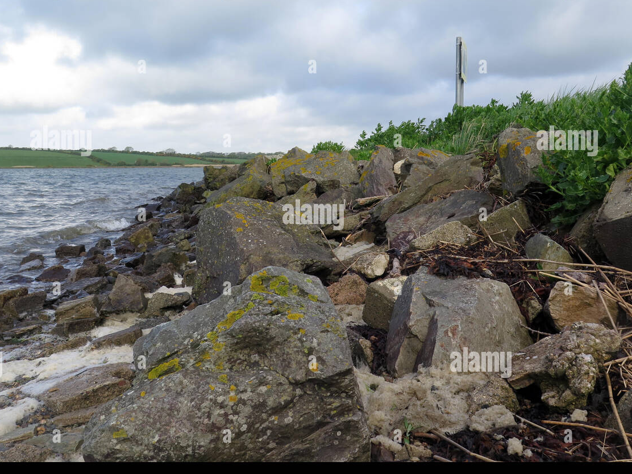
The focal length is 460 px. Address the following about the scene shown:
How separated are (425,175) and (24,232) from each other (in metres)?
18.7

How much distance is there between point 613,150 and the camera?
551 cm

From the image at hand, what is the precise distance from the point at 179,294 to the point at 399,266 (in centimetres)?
473

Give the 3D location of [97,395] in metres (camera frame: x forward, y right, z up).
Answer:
(4.92, -2.37, -1.71)

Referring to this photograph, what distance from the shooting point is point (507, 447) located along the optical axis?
10.5ft

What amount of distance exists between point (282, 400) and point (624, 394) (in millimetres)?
2492

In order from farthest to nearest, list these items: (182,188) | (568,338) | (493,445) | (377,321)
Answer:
(182,188) > (377,321) > (568,338) > (493,445)

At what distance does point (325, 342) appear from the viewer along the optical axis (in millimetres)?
3415

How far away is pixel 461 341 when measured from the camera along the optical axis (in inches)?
161

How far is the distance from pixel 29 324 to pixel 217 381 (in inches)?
306

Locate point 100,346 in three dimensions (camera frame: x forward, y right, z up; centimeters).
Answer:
(683, -323, -165)

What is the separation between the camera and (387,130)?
760 inches

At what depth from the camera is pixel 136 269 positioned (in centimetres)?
1256

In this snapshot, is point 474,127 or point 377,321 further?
point 474,127

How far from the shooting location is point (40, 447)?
403 cm

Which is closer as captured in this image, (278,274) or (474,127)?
(278,274)

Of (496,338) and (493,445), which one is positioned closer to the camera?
(493,445)

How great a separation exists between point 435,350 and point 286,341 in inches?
57.9

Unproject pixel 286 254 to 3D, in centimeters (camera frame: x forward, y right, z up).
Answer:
(704, -45, -28)

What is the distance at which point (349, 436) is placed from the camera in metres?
3.23

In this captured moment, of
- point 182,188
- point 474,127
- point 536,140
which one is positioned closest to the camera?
point 536,140

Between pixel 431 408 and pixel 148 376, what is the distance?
85.4 inches

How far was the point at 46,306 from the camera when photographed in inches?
405
